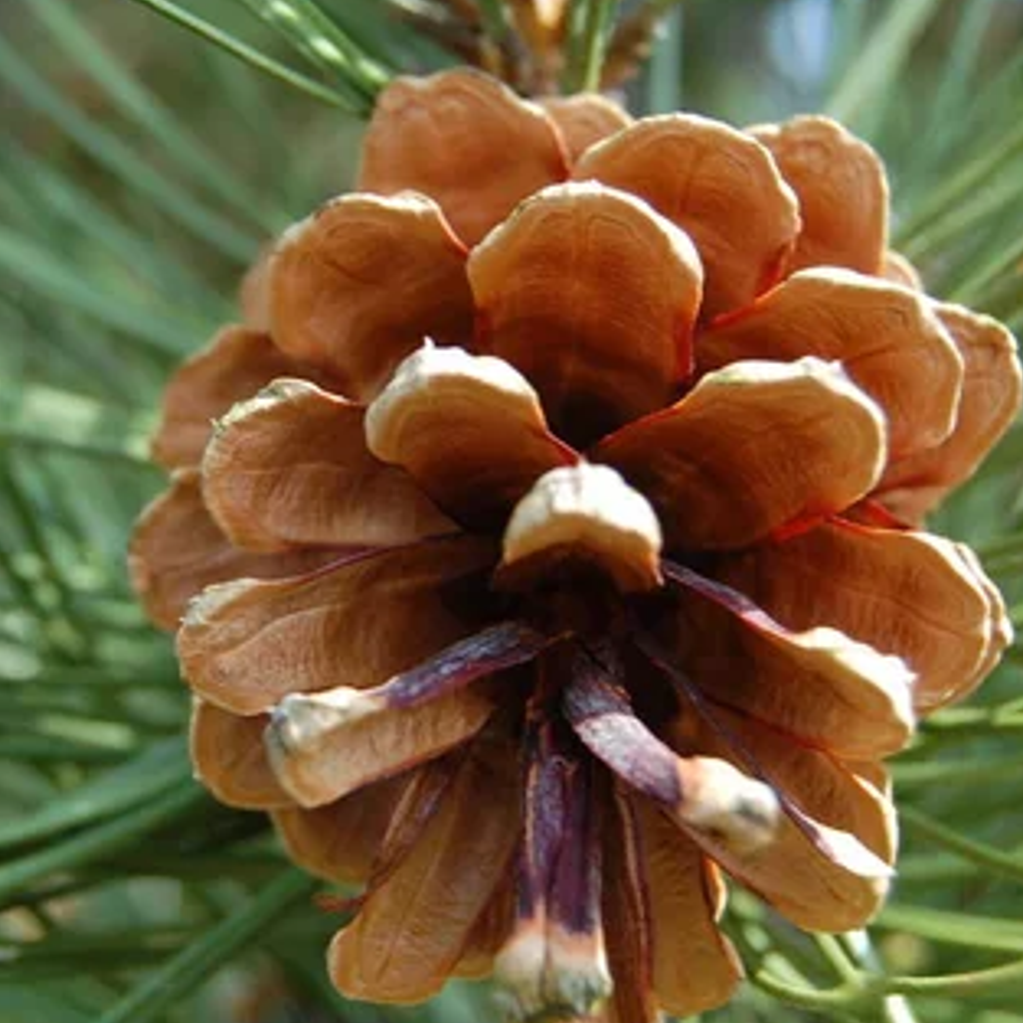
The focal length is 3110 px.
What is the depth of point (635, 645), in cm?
21.4
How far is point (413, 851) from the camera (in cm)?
20.7
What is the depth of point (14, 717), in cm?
26.3
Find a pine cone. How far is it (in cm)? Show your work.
Position in the image: (573, 544)
Opposite edges: (504, 1005), (642, 122)
Size in pixels = √((642 - 504)² + (1005 - 122)²) = 894 px
Physical size ≈ 6.0 cm
Distance = focal length × physical size / size in pixels = 3110 × 6.0 / 894 = 20.9 cm
